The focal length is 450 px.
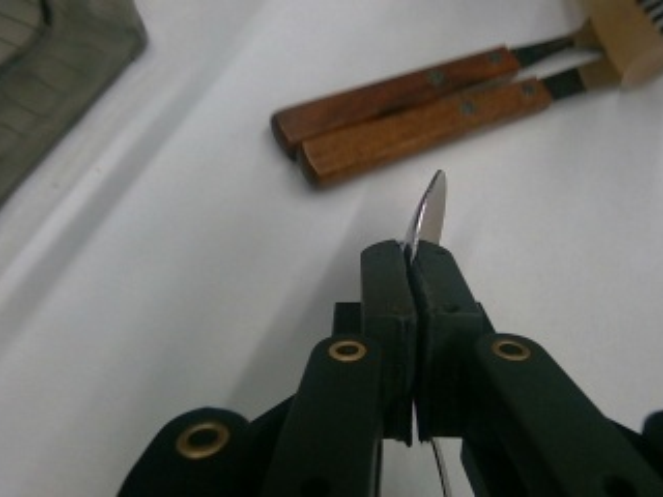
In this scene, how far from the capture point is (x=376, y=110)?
15.4 cm

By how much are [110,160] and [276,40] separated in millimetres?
78

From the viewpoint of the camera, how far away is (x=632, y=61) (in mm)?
164

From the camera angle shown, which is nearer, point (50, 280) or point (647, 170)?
point (50, 280)

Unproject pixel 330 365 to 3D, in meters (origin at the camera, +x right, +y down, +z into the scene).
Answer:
(0.000, 0.018, 0.068)

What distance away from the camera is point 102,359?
0.424ft

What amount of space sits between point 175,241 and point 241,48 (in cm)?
8.3

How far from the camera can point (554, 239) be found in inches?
5.87

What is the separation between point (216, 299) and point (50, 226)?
57 millimetres

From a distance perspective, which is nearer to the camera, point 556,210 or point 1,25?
point 1,25

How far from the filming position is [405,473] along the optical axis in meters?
0.112

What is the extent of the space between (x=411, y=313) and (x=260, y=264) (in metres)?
0.075

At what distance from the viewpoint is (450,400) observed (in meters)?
0.078

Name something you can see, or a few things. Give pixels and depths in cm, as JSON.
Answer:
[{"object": "thin metal utensil", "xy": [429, 212], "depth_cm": 11.7}]

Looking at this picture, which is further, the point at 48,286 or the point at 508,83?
the point at 508,83

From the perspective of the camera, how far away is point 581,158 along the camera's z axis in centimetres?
16.3

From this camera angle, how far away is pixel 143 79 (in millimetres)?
168

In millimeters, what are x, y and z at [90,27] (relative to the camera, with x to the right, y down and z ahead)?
(-76, -70, 146)
